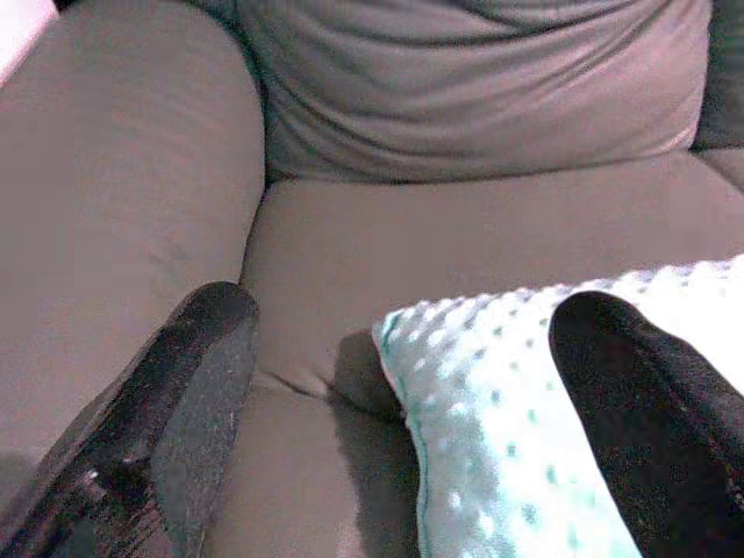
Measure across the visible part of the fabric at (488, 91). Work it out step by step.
Actual size ≈ 48.7 cm
Edge pixels: (267, 91), (702, 91)
Size in pixels = 702 − 267 = 435 px
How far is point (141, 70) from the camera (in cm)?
40.3
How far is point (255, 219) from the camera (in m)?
0.494
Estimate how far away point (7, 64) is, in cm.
37.5
